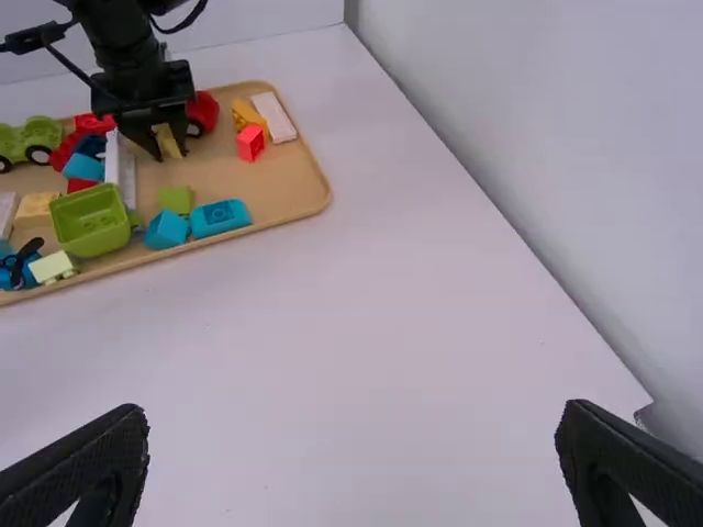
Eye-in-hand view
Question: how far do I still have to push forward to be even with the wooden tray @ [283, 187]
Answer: Approximately 43.4 cm

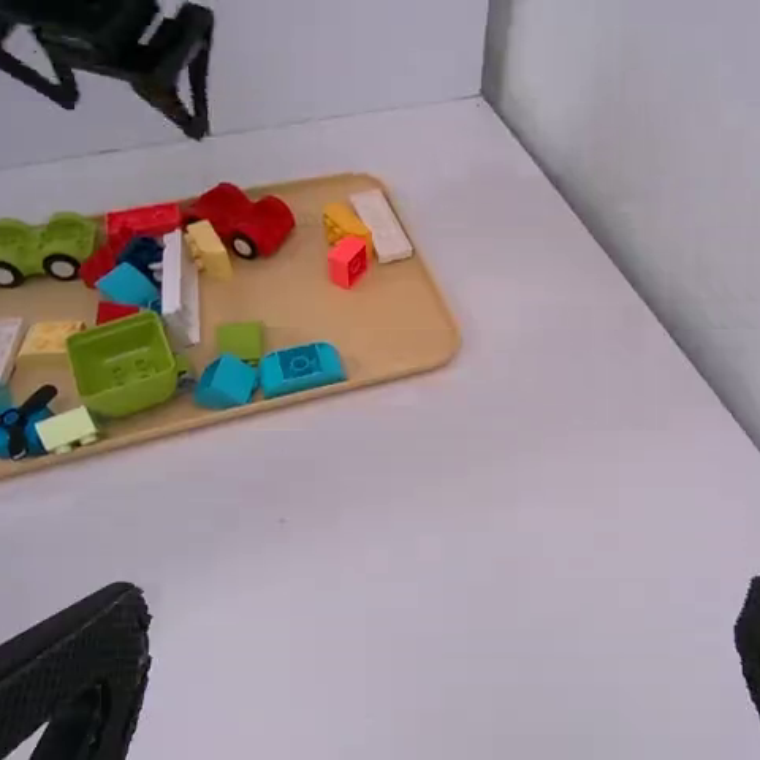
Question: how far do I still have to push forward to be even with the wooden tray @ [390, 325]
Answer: Approximately 42.4 cm

